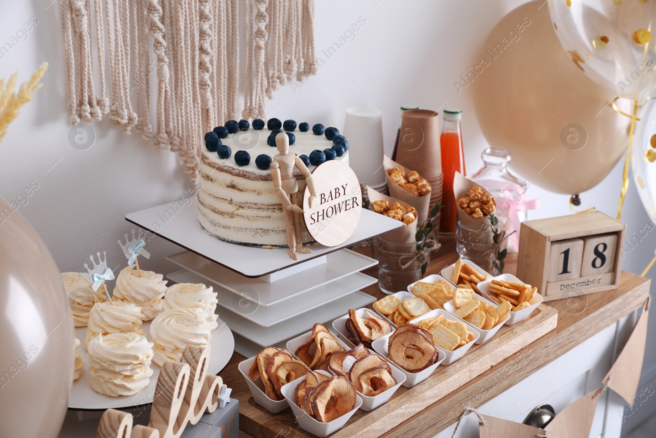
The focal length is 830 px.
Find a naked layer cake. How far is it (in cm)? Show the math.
Pixel: (252, 180)
Endpoints: (203, 229), (320, 124)
Size in pixels = sqrt((320 - 203)^2 + (229 - 124)^2) = 157 px
Real size ≈ 16.8 cm
Depth = focal length * real size / size in pixels = 830 * 16.8 / 157 = 88.8 cm
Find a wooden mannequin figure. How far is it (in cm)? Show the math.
Pixel: (290, 192)
Endpoints: (283, 132), (297, 259)
Size in pixels = sqrt((297 - 283)^2 + (259 - 132)^2) = 128 px
Real size ≈ 13.2 cm
Depth = focal length * real size / size in pixels = 830 * 13.2 / 128 = 85.6 cm
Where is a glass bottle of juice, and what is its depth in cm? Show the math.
Pixel: (450, 167)
Endpoints: (447, 233), (452, 109)
Size in pixels = sqrt((452 - 447)^2 + (233 - 109)^2) = 124 px
Real size ≈ 18.3 cm
Depth = focal length * real size / size in pixels = 830 * 18.3 / 124 = 122.5 cm
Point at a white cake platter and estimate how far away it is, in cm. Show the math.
Pixel: (241, 255)
Endpoints: (125, 217), (399, 227)
Size in pixels = sqrt((399 - 125)^2 + (227 - 217)^2) = 274 px
Real size ≈ 30.1 cm
Depth = focal length * real size / size in pixels = 830 * 30.1 / 274 = 91.2 cm
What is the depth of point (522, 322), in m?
0.963
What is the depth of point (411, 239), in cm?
102.2
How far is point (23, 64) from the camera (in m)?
0.871
